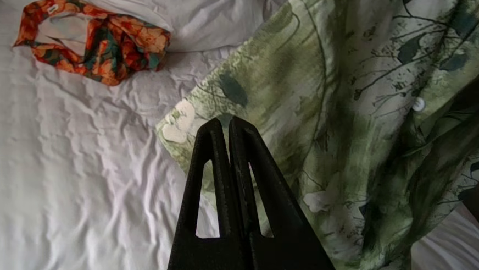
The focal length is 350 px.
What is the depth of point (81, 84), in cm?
99.9
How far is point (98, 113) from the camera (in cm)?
92.9
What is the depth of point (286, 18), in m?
0.192
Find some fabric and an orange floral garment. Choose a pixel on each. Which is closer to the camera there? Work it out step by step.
Fabric: at (385, 77), depth ≈ 23.5 cm
Orange floral garment: at (126, 41), depth ≈ 100.2 cm
Depths: 23.5 < 100.2
Closer to the camera: fabric
